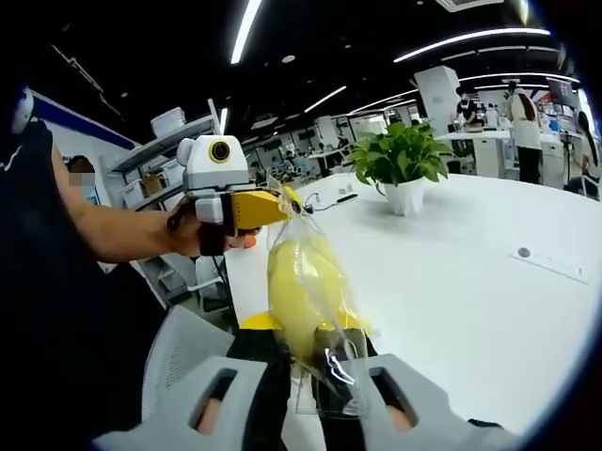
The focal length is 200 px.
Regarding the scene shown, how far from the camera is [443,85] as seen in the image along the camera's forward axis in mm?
3213

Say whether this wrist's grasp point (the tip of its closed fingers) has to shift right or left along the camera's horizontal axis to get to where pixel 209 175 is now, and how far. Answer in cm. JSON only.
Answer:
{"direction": "left", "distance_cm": 11.2}

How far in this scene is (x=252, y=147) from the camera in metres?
5.793

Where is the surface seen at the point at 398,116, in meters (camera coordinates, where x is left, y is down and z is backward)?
(-2.925, -3.241, -4.907)

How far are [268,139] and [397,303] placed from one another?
20.578 ft

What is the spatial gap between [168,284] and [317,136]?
569.9 cm

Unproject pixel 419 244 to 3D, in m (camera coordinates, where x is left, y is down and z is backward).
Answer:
(-0.316, 0.062, -0.469)

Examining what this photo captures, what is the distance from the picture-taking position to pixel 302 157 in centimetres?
605.0

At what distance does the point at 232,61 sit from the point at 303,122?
4.125 meters

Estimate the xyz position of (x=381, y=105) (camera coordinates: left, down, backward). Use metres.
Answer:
(-2.441, -3.604, -5.012)

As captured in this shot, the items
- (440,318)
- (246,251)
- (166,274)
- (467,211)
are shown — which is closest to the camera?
(440,318)

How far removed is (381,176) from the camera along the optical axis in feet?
2.045

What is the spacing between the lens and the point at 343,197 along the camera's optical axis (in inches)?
40.29

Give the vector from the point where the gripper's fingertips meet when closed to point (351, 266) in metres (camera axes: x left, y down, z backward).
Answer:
(-0.118, 0.062, -0.375)

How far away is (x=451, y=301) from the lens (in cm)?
27.3

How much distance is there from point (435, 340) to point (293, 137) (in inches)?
252.56

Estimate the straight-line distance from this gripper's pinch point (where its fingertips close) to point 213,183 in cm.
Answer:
16.1

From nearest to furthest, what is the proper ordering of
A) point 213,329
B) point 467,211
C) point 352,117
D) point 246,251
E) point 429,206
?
point 213,329 < point 467,211 < point 429,206 < point 246,251 < point 352,117

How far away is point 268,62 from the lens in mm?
2609

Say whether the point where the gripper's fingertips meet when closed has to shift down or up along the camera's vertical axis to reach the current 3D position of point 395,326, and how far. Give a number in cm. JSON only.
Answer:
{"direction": "down", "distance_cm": 13.0}

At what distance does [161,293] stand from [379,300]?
271.0cm

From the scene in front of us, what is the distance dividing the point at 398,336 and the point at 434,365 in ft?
0.294

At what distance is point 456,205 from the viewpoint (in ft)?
1.818

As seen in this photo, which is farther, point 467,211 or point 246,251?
point 246,251

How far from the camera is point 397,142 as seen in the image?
52.0 cm

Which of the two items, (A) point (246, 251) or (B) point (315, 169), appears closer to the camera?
(A) point (246, 251)

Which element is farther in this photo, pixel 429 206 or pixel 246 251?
pixel 246 251
